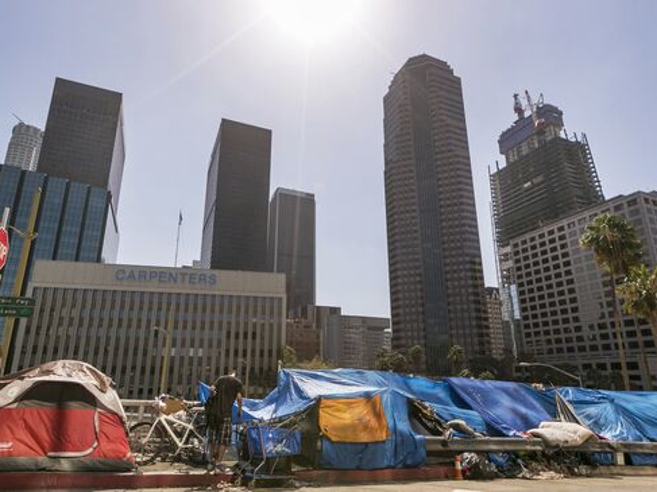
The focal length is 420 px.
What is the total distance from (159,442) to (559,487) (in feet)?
31.7

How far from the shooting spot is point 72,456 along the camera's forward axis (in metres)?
7.99

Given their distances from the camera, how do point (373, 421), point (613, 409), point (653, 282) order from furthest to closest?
1. point (653, 282)
2. point (613, 409)
3. point (373, 421)

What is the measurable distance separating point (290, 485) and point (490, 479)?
227 inches

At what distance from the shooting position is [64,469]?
25.5 ft

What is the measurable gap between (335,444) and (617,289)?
48.6 metres

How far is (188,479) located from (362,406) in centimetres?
429

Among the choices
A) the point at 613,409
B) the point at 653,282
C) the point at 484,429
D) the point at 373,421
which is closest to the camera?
the point at 373,421

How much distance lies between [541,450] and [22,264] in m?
18.2

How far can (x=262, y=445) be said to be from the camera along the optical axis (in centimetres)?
927

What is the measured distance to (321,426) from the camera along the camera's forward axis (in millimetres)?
9997

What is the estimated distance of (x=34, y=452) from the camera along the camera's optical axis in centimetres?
788

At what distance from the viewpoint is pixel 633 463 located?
547 inches

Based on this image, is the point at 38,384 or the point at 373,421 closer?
the point at 38,384

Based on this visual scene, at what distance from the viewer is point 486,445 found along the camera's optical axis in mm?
11614

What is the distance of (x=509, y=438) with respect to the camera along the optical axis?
39.4 ft

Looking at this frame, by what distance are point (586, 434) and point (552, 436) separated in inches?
48.6

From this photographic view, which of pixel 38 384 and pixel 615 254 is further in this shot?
pixel 615 254

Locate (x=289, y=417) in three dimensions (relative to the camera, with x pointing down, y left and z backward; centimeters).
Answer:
(421, 97, -1024)

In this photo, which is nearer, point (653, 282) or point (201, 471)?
point (201, 471)

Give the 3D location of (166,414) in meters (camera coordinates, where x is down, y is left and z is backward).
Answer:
(4.69, 4.50, -11.55)

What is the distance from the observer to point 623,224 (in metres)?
47.5

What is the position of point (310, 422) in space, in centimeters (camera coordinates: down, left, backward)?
(429, 43, -1011)
